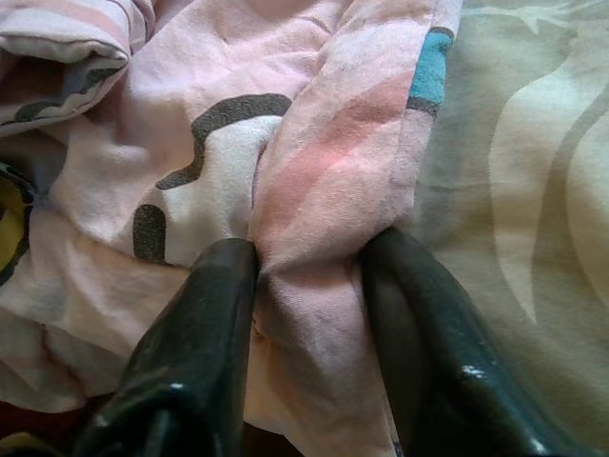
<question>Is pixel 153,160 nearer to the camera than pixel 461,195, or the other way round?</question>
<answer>Pixel 461,195</answer>
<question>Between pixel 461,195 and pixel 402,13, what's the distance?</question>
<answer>0.06 metres</answer>
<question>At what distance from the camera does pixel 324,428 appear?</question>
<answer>0.10 metres</answer>
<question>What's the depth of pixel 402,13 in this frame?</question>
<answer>0.12 metres</answer>
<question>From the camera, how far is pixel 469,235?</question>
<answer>0.10 metres</answer>
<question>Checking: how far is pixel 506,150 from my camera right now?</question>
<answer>0.10 metres</answer>
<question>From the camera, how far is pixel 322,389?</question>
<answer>0.09 metres</answer>
